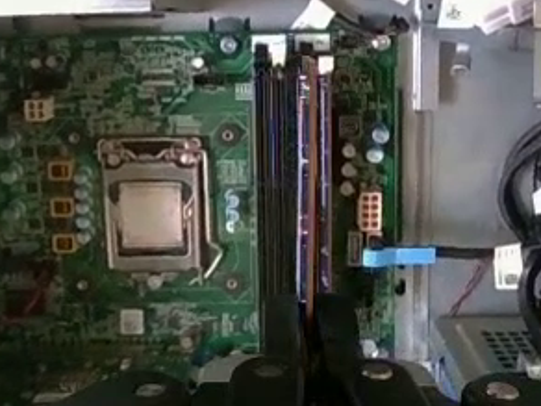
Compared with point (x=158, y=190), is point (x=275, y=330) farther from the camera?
no
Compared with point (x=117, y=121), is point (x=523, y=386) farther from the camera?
no
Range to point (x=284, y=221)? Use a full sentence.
The camera sees point (x=284, y=221) at a depth of 0.360 m.
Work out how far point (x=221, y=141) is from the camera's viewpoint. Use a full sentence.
From the look of it, point (x=221, y=141) is 0.356 m from the camera.
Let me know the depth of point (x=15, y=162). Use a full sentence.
The camera's distance to point (x=15, y=162) comes out to 0.358 m.
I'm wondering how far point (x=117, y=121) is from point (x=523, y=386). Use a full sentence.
Point (x=523, y=386) and point (x=117, y=121) are 0.270 m apart.
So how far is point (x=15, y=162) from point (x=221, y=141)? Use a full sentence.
The direct distance between point (x=15, y=162) and point (x=221, y=141) works out to 0.102 m.
